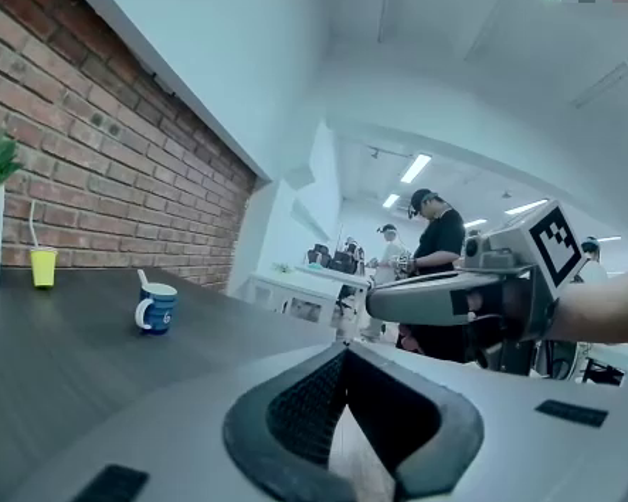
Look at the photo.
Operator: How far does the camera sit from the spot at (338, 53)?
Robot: 161 cm
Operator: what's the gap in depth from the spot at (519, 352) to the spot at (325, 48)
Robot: 145 cm
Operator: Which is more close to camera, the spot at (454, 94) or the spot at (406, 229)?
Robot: The spot at (454, 94)
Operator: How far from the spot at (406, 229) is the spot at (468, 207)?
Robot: 161 cm
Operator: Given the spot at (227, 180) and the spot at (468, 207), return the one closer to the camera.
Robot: The spot at (227, 180)
